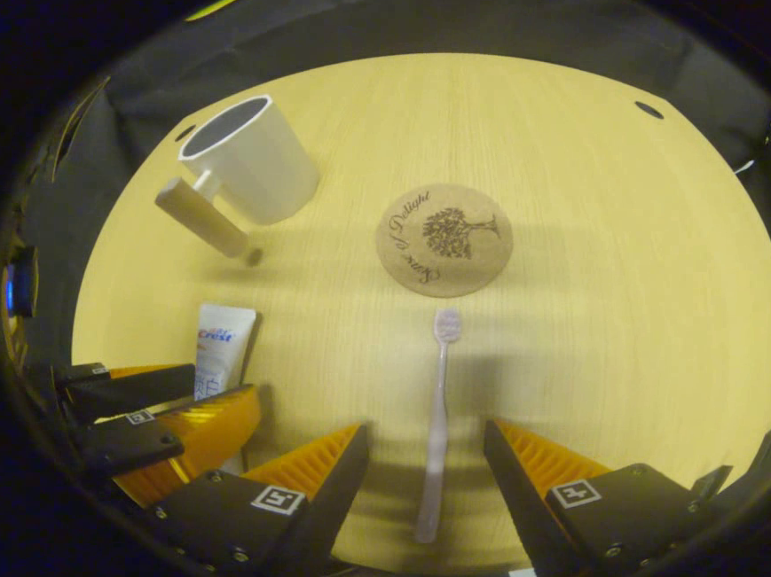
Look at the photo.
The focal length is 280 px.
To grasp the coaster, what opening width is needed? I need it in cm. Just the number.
8.7
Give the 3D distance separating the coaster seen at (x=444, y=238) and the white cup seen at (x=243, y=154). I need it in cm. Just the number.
14.1
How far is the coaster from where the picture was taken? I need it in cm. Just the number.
17.4
